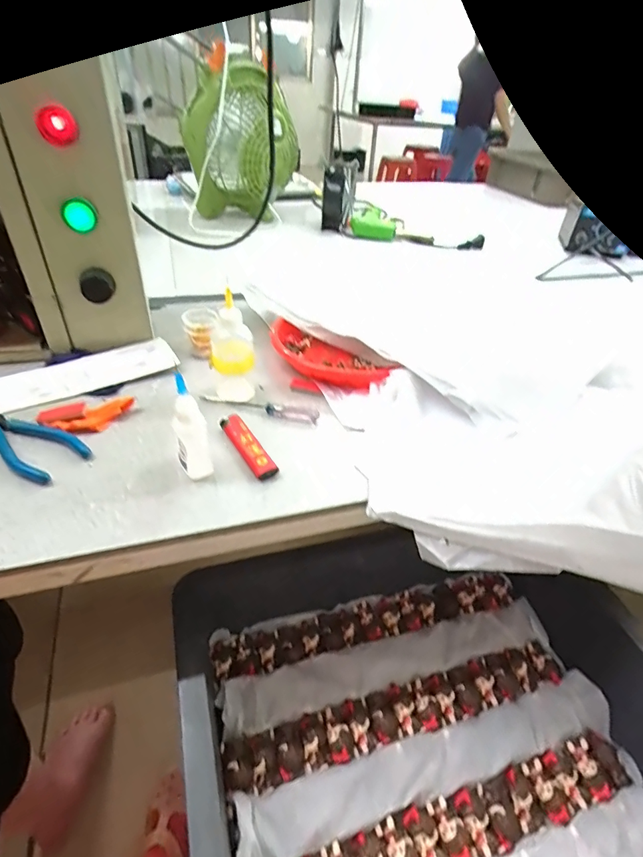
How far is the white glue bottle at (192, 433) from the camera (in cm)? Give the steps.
Edges: (177, 371), (200, 480)
Actual span ≈ 8.2 cm
Span in pixels = √((200 − 177)² + (480 − 371)²) = 111 px
Focal length ≈ 440 px
Depth = focal length × actual span / span in pixels = 440 × 8.2 / 111 = 32.5 cm
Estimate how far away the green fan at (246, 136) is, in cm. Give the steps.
Edges: (245, 54), (245, 214)
Actual span ≈ 30.7 cm
Span in pixels = 214 − 54 = 160 px
Depth = focal length × actual span / span in pixels = 440 × 30.7 / 160 = 84.4 cm
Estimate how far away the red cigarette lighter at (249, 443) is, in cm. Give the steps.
Edges: (226, 417), (271, 478)
Actual span ≈ 6.3 cm
Span in pixels = √((271 − 226)² + (478 − 417)²) = 76 px
Depth = focal length × actual span / span in pixels = 440 × 6.3 / 76 = 36.5 cm
